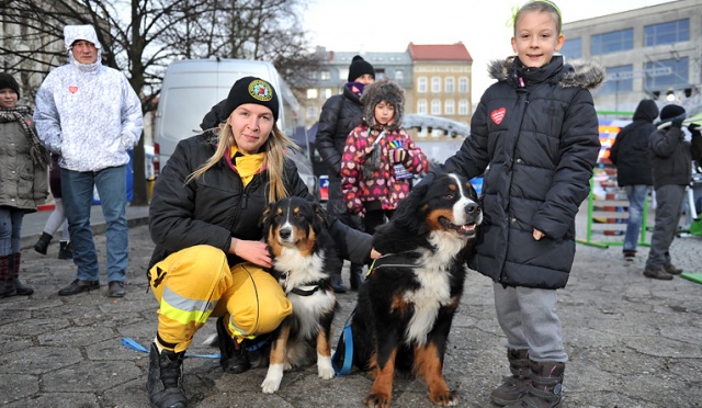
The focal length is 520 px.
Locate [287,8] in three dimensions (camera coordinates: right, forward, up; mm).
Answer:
(-2415, 19984, 7498)

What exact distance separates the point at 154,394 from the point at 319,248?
3.73 feet

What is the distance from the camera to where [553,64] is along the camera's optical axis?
2514 millimetres

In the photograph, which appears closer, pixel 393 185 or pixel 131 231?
pixel 393 185

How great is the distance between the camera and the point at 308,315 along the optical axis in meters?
2.96

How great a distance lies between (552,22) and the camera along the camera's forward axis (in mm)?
2480

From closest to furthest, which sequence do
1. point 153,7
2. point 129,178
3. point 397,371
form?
point 397,371 → point 153,7 → point 129,178

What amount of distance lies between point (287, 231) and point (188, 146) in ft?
2.46

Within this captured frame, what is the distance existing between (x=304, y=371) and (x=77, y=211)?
2.94 meters

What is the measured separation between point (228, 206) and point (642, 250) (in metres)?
7.74

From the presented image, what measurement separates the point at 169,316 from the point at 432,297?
1.29m

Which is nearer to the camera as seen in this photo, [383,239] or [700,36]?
[383,239]

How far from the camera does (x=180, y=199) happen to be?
278cm

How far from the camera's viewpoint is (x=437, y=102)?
70.7 metres

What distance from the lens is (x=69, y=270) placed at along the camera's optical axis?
19.5ft

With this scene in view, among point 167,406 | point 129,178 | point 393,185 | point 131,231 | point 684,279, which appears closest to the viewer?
point 167,406

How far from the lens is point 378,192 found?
459 cm

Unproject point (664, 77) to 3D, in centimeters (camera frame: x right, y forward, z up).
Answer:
(2577, 4294, 1042)

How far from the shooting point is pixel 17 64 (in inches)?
431

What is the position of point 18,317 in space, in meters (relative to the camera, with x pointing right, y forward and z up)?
(-2.58, 4.05, -0.88)

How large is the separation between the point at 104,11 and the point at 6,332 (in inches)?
440

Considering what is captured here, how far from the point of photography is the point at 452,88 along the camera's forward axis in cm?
7150

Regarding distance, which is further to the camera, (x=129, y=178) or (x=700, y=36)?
(x=700, y=36)
